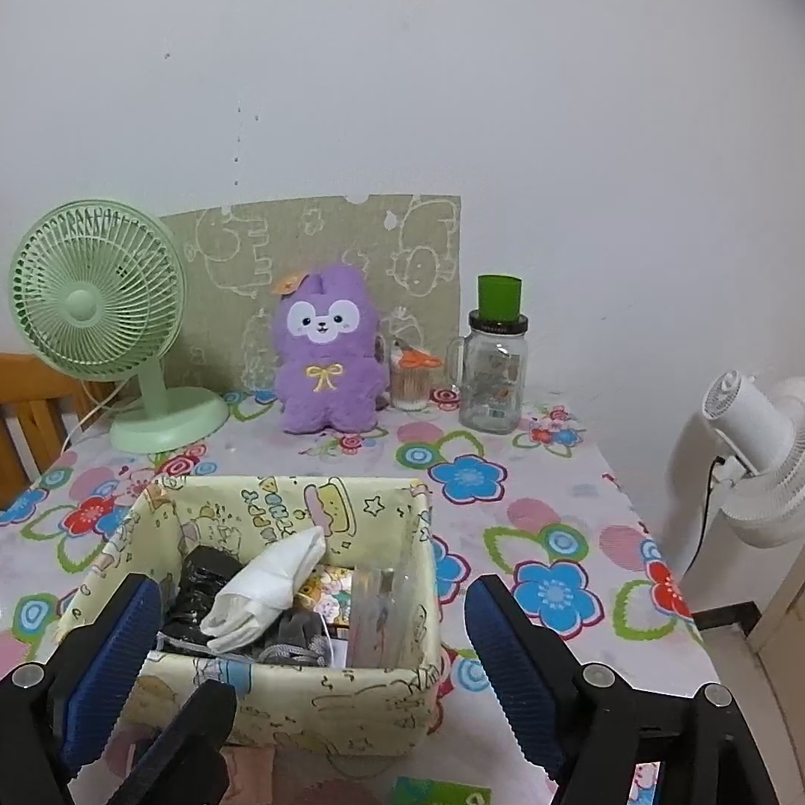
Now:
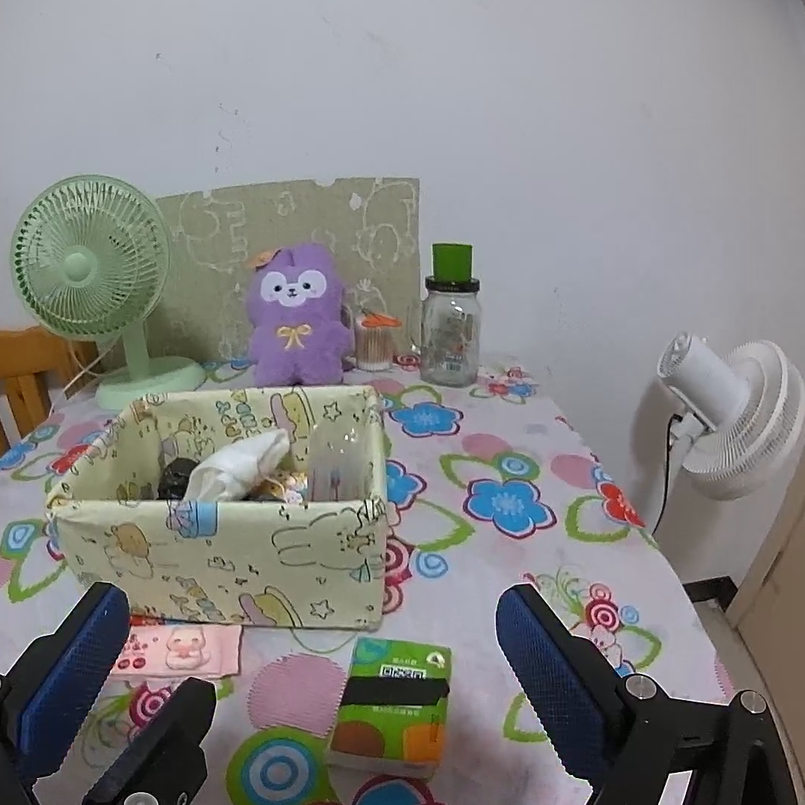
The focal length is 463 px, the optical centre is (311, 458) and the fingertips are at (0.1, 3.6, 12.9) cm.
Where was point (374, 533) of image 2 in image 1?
[424, 698]
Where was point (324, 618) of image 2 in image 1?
[362, 749]
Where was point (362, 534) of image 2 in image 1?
[412, 699]
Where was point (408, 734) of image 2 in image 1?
out of view
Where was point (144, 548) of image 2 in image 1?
[169, 694]
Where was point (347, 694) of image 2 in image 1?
out of view
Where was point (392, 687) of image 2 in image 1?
out of view
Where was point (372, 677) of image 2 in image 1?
out of view
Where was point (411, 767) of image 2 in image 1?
out of view
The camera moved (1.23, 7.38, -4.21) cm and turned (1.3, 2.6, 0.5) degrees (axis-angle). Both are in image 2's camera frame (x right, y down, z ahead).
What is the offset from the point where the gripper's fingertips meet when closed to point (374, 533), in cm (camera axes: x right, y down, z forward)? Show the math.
Same point in image 1: (424, 698)
Lens distortion: too large to triangulate
Depth: about 22.4 cm
Right of the camera = (x - centre x) * depth / focal length = (374 - 311) * 22.4 / 463 = 3.0 cm
Down from the camera = (y - centre y) * depth / focal length = (533 - 458) * 22.4 / 463 = 3.6 cm
From the fingertips = (right, down, depth) - fingertips = (3.0, 3.6, 22.4) - (0.1, 3.6, 12.9) = (2.9, 0.0, 9.5) cm
Is that point where the fingertips would close? no
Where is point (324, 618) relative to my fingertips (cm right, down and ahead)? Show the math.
Same point in image 1: (362, 749)
Lens distortion: too large to triangulate
Depth: about 25.9 cm
Right of the camera: about 0.8 cm
Down from the camera: about 9.3 cm
From the fingertips = (right, down, depth) - fingertips = (0.8, 9.3, 25.9) - (0.1, 3.6, 12.9) = (0.7, 5.7, 13.0) cm
Is that point where the fingertips would close? no
